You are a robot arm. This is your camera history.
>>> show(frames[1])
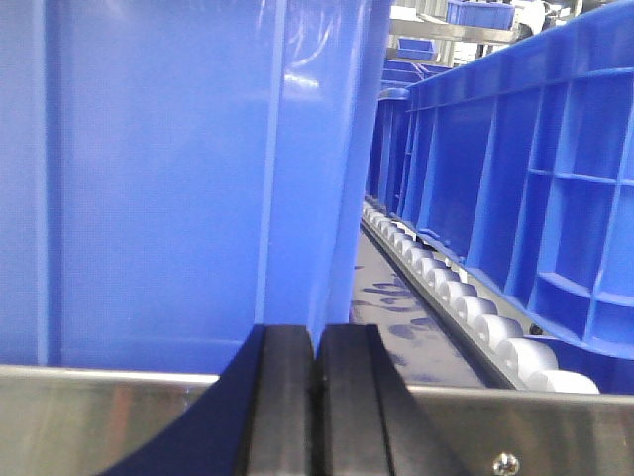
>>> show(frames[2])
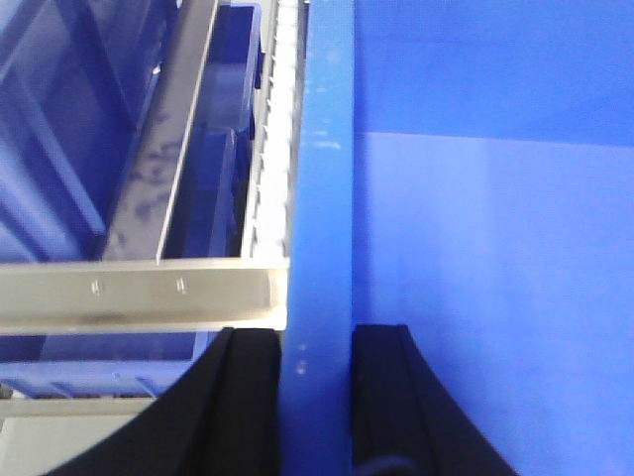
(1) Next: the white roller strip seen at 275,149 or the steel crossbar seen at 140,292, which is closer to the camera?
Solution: It looks like the steel crossbar is nearer.
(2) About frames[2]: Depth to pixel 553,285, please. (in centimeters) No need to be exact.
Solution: That's 30 centimetres.
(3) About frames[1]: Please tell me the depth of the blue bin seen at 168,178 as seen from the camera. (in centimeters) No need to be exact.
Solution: The blue bin seen at 168,178 sits about 18 centimetres away.
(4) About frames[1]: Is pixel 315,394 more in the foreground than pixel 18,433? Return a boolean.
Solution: true
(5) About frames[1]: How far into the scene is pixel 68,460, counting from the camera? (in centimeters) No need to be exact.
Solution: Around 20 centimetres.
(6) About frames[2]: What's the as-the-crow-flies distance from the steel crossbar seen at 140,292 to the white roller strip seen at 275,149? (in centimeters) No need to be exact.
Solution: roughly 15 centimetres
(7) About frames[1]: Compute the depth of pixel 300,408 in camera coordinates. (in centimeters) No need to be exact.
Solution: Its depth is about 8 centimetres.
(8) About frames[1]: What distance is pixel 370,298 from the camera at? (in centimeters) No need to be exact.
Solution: Pixel 370,298 sits about 35 centimetres away.
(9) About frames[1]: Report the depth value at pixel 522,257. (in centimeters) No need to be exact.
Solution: I'd estimate 29 centimetres.
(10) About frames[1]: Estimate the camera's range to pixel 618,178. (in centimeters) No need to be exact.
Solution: It's roughly 22 centimetres from the lens.
